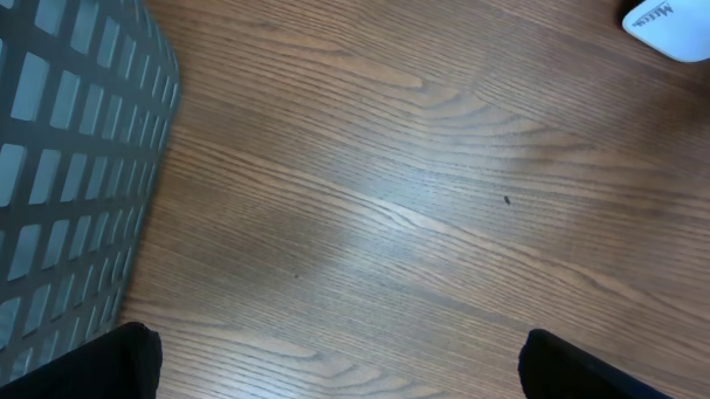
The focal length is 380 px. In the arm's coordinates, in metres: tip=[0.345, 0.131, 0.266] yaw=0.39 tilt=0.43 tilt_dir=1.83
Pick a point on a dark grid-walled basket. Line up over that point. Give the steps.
Dark grid-walled basket: pixel (71, 81)
Going straight down, the gripper lands at: (319, 237)
Gap right in the picture ~ -0.121 m
Gap up in the picture ~ 0.092 m
Picture right, in the arm's axes = (cos(yaw), sin(yaw)) = (cos(0.39), sin(0.39)) = (0.925, 0.380)
Picture up, in the arm's axes = (-sin(yaw), cos(yaw)) = (-0.380, 0.925)
Move = gap right * picture right + gap up * picture up = -0.121 * (0.925, 0.380) + 0.092 * (-0.380, 0.925) = (-0.147, 0.039) m
New position = tip + move = (0.345, 0.131) + (-0.147, 0.039) = (0.198, 0.170) m
Distance to move = sqrt((-0.147)**2 + 0.039**2) = 0.152 m
Lined up before moving (within 0.02 m)? 0.152 >= 0.02, so no
